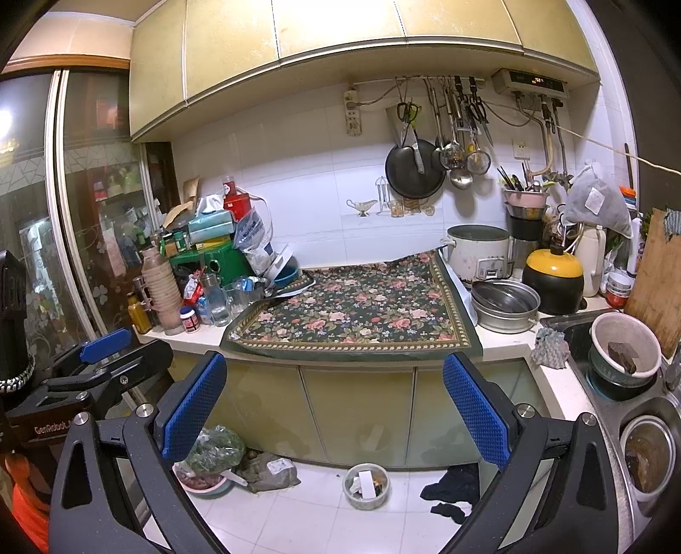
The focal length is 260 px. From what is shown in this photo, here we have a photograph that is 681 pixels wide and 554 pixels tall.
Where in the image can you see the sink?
(617, 392)

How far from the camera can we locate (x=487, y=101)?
2.300 ft

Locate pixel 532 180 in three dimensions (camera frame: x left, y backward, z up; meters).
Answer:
(-0.765, -0.721, 0.384)

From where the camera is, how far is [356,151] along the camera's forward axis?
93.2 cm

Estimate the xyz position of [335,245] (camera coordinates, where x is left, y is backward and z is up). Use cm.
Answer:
(-1.2, -111.0, 15.2)

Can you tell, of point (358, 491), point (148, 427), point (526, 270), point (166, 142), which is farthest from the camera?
point (166, 142)

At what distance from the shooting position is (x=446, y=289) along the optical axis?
844 millimetres

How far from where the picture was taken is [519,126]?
70.6cm

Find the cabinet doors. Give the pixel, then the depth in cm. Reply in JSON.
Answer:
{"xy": [358, 409], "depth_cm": 73.4}

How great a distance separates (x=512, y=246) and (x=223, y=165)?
50.30 inches

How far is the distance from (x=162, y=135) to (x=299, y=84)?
2.263ft

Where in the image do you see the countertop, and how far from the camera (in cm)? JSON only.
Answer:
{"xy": [511, 345], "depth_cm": 52.3}

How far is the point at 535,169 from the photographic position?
76.6 cm

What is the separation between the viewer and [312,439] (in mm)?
871

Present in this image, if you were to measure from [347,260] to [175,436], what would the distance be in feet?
3.531

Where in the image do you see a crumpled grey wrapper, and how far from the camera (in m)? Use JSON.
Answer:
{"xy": [273, 469], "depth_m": 0.924}

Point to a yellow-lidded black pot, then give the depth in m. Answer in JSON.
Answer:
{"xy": [553, 277], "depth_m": 0.563}

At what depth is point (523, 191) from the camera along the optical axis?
68.6 centimetres

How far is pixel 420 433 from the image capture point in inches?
29.05

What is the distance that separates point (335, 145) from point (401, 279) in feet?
1.946

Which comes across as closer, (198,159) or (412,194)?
(412,194)

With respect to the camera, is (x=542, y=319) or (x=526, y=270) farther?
(x=526, y=270)

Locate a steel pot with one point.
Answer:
(505,305)
